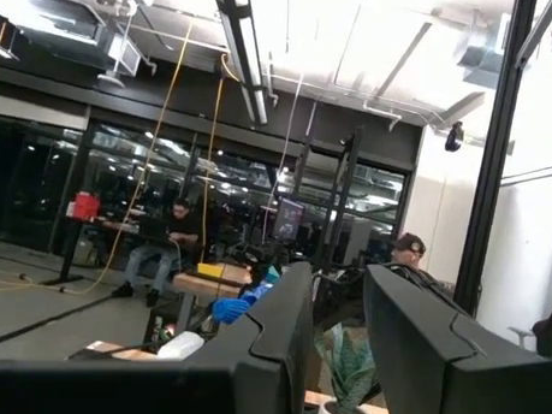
Estimate the distance that separates the point at (405,86) and the point at (368,303). Report lengths in centimetres. No need to be exact. Spell it out. four hundred fifty-three centimetres
Along the viewing direction, how far away is the point at (368,303), in centimetres? No need to be exact. Spell it out. ten centimetres
What is the depth value of the point at (345,96), in centimetres? No need to be exact. Spell it out. four hundred seventy-three centimetres
Give the 3D distance separating the point at (120,114) and the point at (70,74). Report lengths in centimetres. No need to be exact. Spell it out. eighty-five centimetres
